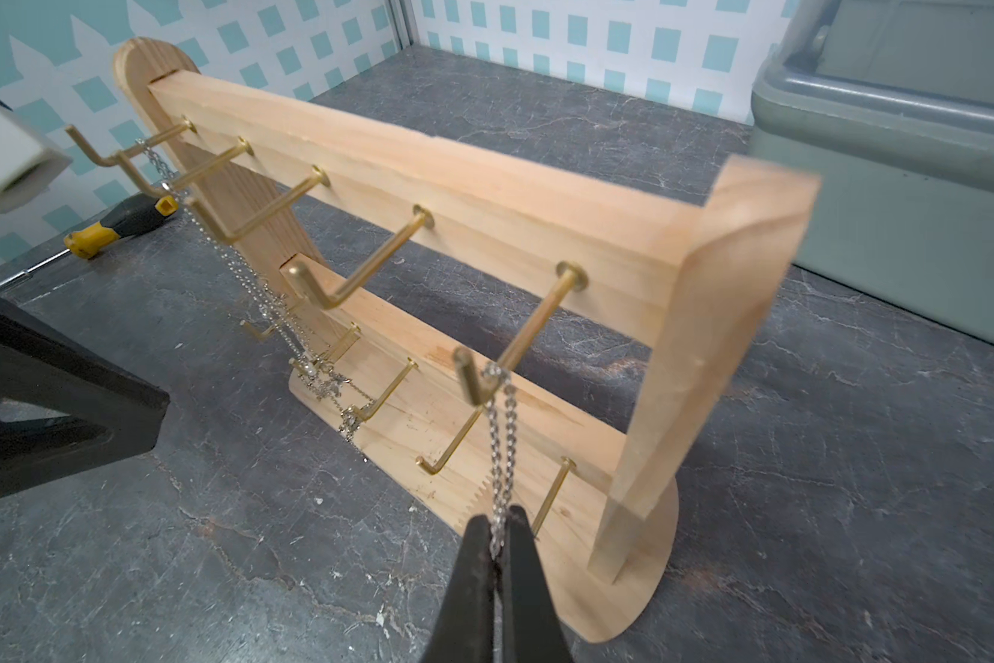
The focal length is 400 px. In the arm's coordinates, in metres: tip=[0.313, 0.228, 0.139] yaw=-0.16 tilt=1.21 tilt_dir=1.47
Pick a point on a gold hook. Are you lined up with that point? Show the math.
Gold hook: at (508, 360)
Where the gripper would land, going straight down: (530, 632)
Gap right in the image: about 0.008 m (as if seen from straight overhead; perspective puts the point's pixel left of the landing spot)
Gap up in the image: about 0.013 m
Image right, in the arm's axes = (cos(yaw), sin(yaw)) = (cos(-0.16), sin(-0.16)) = (0.987, -0.159)
Image up, in the arm's axes = (-sin(yaw), cos(yaw)) = (0.159, 0.987)
Move = gap right * image right + gap up * image up = 0.008 * (0.987, -0.159) + 0.013 * (0.159, 0.987) = (0.010, 0.012) m
New position = tip + move = (0.313, 0.228) + (0.010, 0.012) = (0.323, 0.240) m
Length of the move = sqrt(0.010^2 + 0.012^2) = 0.016 m
Lined up (within 0.02 m)? 0.016 < 0.02, so yes
